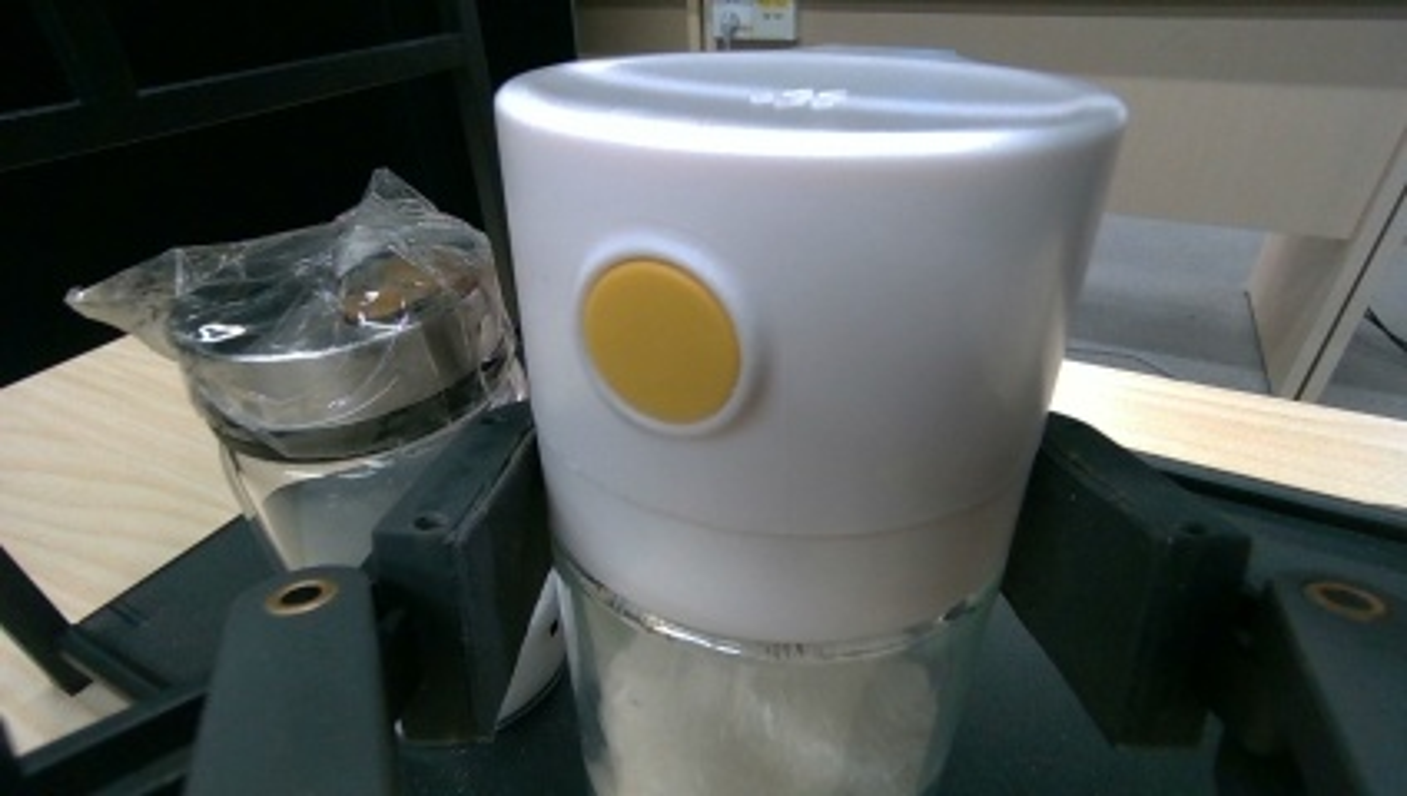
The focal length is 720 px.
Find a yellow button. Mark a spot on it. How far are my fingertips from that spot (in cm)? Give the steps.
Where the fingertips would meet: pixel (759, 440), depth ~ 11.2 cm
Yellow button: pixel (658, 323), depth ~ 4.8 cm
Forward = object depth - fingertip depth = 4.8 - 11.2 = -6.4 cm
Right of the fingertips ~ -1.2 cm
Down from the fingertips ~ -1.2 cm
Distance = sqrt(forward**2 + right**2 + down**2) = sqrt((-6.4)**2 + (-1.2)**2 + (-1.2)**2) = 6.6 cm
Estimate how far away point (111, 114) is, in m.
0.175
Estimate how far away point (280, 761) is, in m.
0.045
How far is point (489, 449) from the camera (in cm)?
8.0
